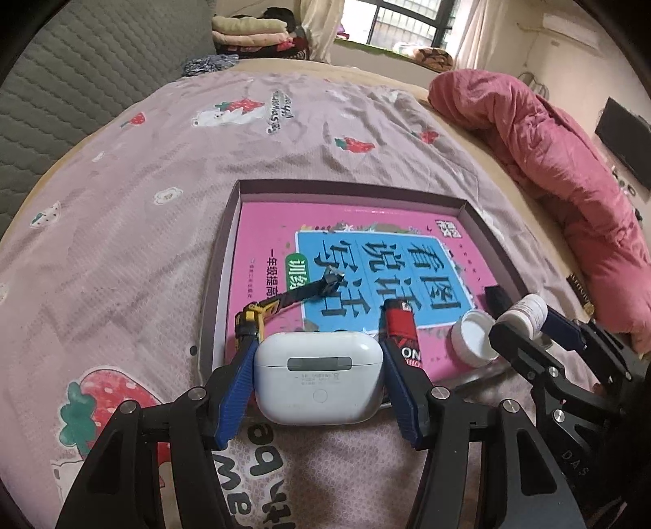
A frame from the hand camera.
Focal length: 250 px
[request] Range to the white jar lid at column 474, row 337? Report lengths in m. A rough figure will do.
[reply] around 0.19 meters
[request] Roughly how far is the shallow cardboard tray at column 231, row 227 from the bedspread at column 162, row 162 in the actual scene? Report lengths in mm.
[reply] around 198 millimeters
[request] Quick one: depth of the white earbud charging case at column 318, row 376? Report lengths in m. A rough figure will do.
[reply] around 0.10 meters
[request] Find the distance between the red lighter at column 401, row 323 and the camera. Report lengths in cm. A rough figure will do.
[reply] around 18 centimeters
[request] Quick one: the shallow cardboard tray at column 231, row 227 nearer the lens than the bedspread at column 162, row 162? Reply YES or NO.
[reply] YES
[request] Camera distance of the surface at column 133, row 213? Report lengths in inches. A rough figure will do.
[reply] around 9 inches
